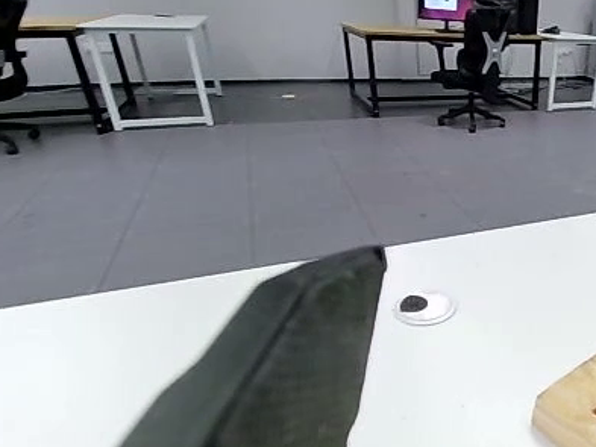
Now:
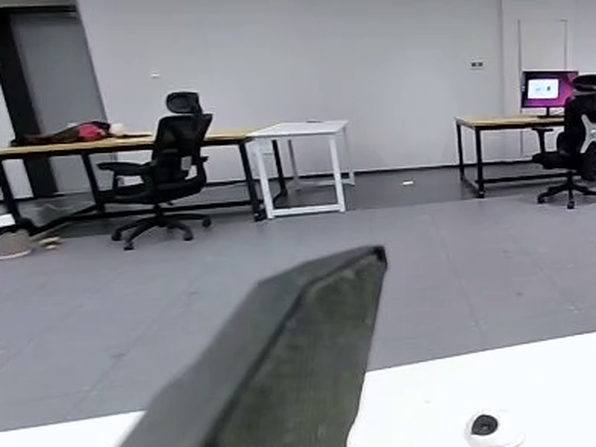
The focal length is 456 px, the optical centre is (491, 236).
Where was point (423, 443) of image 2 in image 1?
hidden
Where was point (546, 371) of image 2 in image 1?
[470, 259]
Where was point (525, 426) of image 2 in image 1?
[454, 304]
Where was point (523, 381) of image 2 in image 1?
[448, 267]
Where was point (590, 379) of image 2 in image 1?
[511, 263]
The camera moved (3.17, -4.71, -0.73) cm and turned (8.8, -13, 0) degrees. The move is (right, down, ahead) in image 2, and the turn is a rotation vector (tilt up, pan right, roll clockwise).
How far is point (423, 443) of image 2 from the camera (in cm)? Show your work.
In image 1: hidden, so can't triangulate
Depth ~ 42.1 cm
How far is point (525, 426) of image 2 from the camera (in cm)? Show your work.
In image 1: (454, 304)
Lens distortion: small
Corrected for the turn = (454, 304) rotated by (-8.8, 13, 0) degrees = (559, 379)
Shift in y = 379 - 426 = -47 px
Pixels from centre = 379 - 236 = 143 px
Depth = (focal length * move down - pixels from centre * move ahead) / shift = (456 * (-4.71) - 143 * (-0.73)) / (-47) = (-2147.76 - (-104.39)) / (-47) = -2043.37 / (-47) = 43.5 cm
